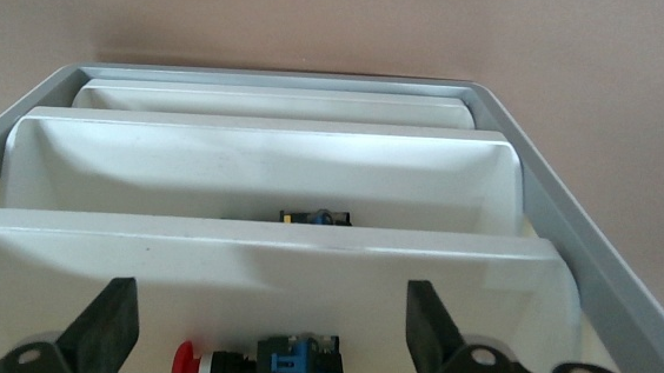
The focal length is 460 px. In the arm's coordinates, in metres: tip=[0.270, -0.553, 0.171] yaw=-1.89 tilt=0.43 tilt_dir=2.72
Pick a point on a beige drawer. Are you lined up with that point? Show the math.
Beige drawer: at (264, 252)
Going straight down, the gripper lands at: (272, 305)
Error right in the image ≈ -0.005 m
Error up in the image ≈ 0.006 m
Image right, in the arm's axes = (cos(yaw), sin(yaw)) = (cos(-1.89), sin(-1.89)) = (-0.314, -0.949)
Image up, in the arm's axes = (-sin(yaw), cos(yaw)) = (0.949, -0.314)
Move = error right × image right + error up × image up = -0.005 × (-0.314, -0.949) + 0.006 × (0.949, -0.314) = (0.007, 0.003) m
Goal = tip + move = (0.270, -0.553) + (0.007, 0.003) = (0.277, -0.550) m
Distance to move = √(0.007² + 0.003²) = 0.008 m
Lined up (within 0.02 m)? 0.008 < 0.02, so yes
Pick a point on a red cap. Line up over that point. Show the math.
Red cap: at (184, 360)
Going straight down, the gripper lands at: (272, 305)
Error right in the image ≈ -0.047 m
Error up in the image ≈ -0.062 m
Image right, in the arm's axes = (cos(yaw), sin(yaw)) = (cos(-1.89), sin(-1.89)) = (-0.314, -0.949)
Image up, in the arm's axes = (-sin(yaw), cos(yaw)) = (0.949, -0.314)
Move = error right × image right + error up × image up = -0.047 × (-0.314, -0.949) + (-0.062) × (0.949, -0.314) = (-0.044, 0.064) m
Goal = tip + move = (0.270, -0.553) + (-0.044, 0.064) = (0.226, -0.489) m
Distance to move = √((-0.044)² + 0.064²) = 0.078 m
Lined up before the move (within 0.02 m)? 0.078 ≥ 0.02, so no
